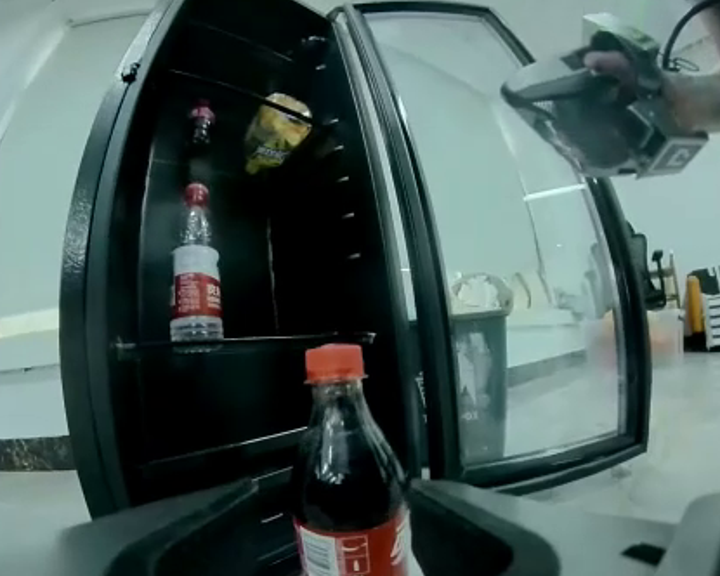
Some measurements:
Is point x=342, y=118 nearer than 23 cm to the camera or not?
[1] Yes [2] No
2
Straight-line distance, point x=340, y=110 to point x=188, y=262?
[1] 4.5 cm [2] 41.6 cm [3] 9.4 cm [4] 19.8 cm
2
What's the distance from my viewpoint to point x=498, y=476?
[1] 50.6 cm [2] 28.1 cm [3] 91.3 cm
2
